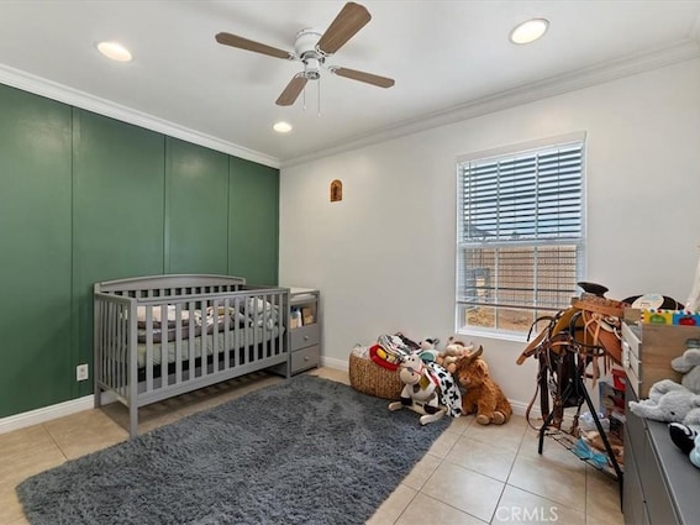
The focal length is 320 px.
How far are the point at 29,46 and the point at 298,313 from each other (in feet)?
8.94

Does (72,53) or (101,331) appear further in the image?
(101,331)

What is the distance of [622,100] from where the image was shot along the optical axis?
210cm

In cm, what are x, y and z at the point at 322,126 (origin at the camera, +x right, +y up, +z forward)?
(-26, 128, 304)

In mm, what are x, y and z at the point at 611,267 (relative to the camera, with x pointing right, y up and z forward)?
(1703, -32, 2137)

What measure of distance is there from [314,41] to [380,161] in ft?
4.98

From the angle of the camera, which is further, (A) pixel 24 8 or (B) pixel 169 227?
(B) pixel 169 227

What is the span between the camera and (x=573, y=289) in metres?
2.31

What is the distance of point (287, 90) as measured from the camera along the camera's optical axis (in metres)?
1.93

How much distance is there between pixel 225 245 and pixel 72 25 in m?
2.08

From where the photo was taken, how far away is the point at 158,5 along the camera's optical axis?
1598 mm

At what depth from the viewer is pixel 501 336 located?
99.8 inches

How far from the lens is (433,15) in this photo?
5.47 feet

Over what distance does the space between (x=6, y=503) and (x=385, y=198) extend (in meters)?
3.13

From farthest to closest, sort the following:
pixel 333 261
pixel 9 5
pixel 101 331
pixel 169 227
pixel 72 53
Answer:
pixel 333 261 > pixel 169 227 > pixel 101 331 > pixel 72 53 > pixel 9 5

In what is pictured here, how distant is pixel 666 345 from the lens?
1047mm

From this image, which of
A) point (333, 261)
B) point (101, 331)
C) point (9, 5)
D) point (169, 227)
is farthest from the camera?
point (333, 261)

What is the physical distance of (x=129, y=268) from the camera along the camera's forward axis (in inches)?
108

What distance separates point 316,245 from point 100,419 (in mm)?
2402

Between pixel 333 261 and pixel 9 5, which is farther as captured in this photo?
pixel 333 261

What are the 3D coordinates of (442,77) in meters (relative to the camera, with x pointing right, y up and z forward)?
(0.63, 1.28, 2.24)

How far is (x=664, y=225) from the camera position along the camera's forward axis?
1.98 m

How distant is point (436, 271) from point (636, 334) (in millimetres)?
1681
